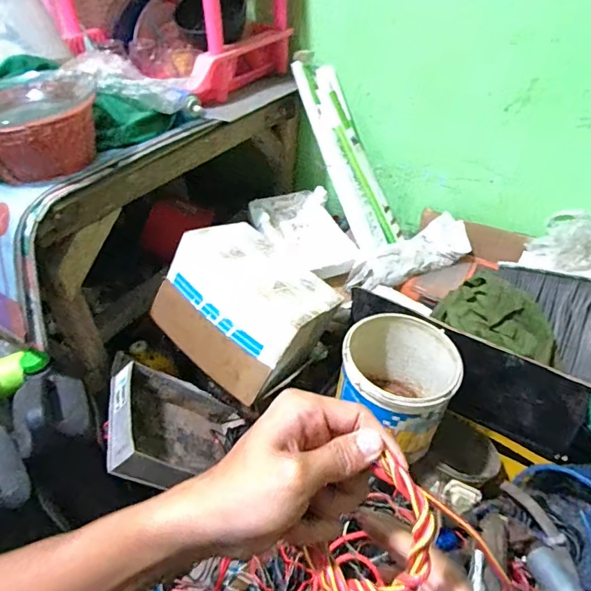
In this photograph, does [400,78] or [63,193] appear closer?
[63,193]

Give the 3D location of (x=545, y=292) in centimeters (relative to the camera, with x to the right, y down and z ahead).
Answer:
(44.1, -0.8, 79.2)

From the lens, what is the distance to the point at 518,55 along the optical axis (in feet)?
2.693

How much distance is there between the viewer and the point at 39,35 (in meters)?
0.783

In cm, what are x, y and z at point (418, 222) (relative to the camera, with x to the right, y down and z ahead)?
(30.3, -18.4, 109.6)

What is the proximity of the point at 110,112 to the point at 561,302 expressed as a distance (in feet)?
2.728

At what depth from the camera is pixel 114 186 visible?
68.9 cm

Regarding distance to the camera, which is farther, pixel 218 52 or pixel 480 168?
pixel 480 168

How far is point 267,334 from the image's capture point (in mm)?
732

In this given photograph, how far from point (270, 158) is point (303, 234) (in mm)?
221

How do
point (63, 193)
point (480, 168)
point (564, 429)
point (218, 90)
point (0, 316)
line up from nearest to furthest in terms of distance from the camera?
point (63, 193), point (0, 316), point (564, 429), point (218, 90), point (480, 168)

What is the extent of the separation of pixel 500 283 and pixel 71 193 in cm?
71.2

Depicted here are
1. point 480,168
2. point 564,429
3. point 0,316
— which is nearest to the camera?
point 0,316

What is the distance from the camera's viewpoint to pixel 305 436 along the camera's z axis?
0.257 meters

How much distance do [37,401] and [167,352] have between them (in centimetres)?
30.5

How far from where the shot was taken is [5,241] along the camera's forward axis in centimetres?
60.9

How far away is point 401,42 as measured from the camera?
35.11 inches

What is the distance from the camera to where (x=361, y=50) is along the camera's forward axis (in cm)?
92.7

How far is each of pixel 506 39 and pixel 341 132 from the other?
1.129ft

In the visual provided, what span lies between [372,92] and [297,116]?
0.632 feet

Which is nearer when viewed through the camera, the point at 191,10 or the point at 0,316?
the point at 0,316

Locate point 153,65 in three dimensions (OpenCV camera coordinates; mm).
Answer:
(-312, -508, 940)

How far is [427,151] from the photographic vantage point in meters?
0.991
